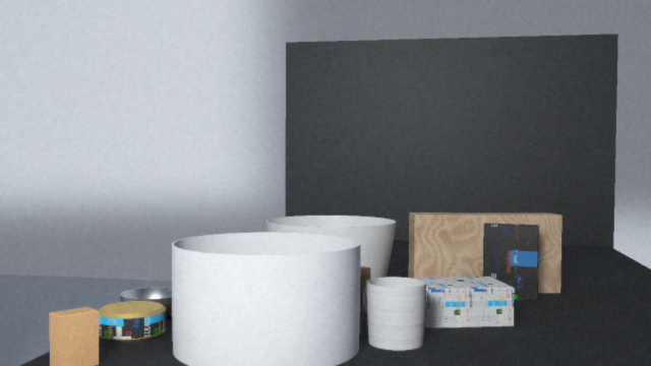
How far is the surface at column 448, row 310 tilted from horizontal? 90 deg.
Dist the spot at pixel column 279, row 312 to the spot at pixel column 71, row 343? 223 millimeters.
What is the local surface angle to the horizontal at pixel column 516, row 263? 90 deg.
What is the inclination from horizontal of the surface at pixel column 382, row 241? 81 deg.
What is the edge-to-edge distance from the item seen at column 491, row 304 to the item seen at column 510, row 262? 113 millimeters.
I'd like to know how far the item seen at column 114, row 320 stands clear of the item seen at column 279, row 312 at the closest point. 32 millimeters.
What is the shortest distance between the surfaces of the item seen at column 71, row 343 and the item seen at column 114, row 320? 74 millimeters.
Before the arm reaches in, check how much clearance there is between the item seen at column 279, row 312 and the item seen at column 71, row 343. 82 millimeters.
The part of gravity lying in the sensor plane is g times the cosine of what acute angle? 2 deg.
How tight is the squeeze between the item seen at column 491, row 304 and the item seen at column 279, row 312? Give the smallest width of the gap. 113 millimeters.
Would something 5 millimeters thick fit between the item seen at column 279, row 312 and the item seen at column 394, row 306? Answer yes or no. Yes.
